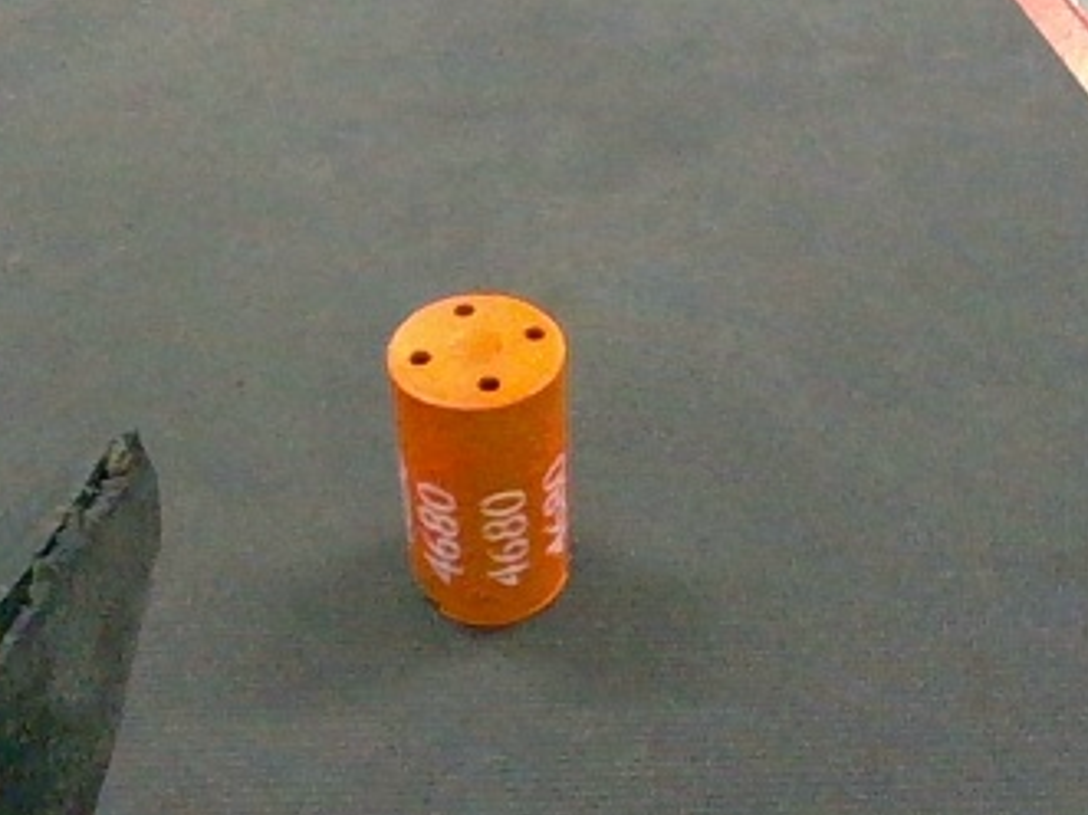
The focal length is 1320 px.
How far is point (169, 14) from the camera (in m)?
0.70
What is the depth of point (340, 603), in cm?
35.3
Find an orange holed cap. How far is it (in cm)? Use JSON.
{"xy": [474, 359], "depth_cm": 31.7}
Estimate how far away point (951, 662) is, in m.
0.33
